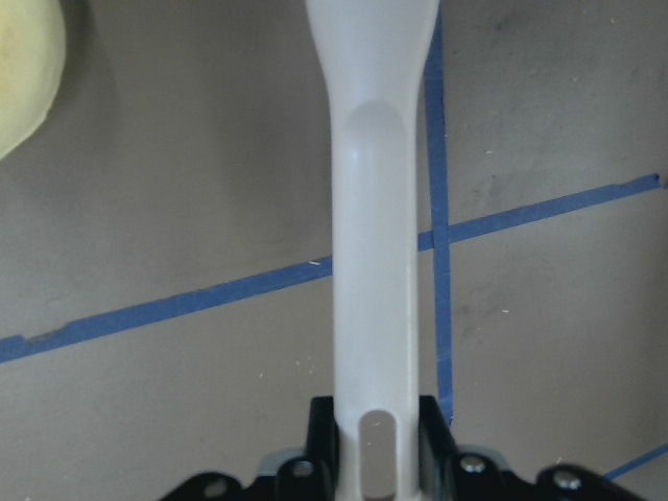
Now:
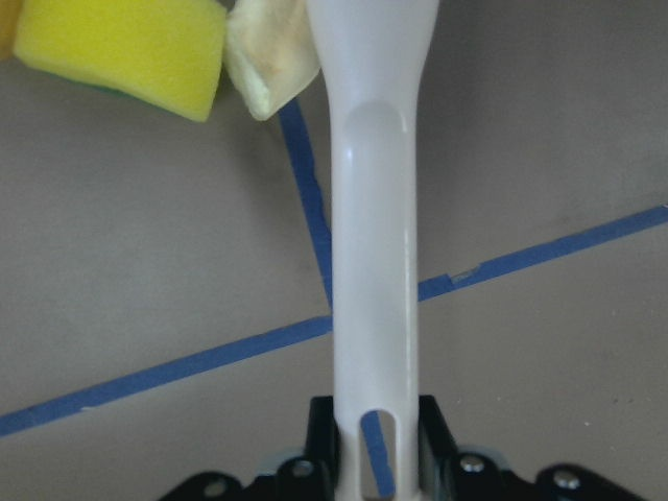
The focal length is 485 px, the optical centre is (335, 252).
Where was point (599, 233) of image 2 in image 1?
[232, 289]
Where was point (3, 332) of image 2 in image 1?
out of view
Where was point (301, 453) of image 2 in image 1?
on the gripper
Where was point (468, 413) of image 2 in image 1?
[85, 488]
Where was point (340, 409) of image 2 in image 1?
moved
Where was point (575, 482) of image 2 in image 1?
on the gripper
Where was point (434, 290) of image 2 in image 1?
[9, 353]
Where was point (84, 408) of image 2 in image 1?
out of view
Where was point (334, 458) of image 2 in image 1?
on the gripper
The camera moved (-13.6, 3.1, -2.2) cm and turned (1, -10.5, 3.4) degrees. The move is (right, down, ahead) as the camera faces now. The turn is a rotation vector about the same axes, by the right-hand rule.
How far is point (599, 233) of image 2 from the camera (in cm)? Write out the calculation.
Same point in image 1: (232, 289)
Lens distortion: small
Corrected for the turn = (232, 289) rotated by (-1, 10.5, -3.4) degrees = (325, 300)
Disparity in x = 325 - 599 = -274 px
Pixels from centre = 325 - 335 = -10 px
Depth = (focal length × move right - pixels from centre × move ahead) / disparity = (485 × (-13.6) - (-10) × (-2.2)) / (-274) = (-6596 - 22) / (-274) = -6618 / (-274) = 24.2 cm
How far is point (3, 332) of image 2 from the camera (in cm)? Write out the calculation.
Same point in image 1: out of view, so can't triangulate
Depth ≈ 19.5 cm
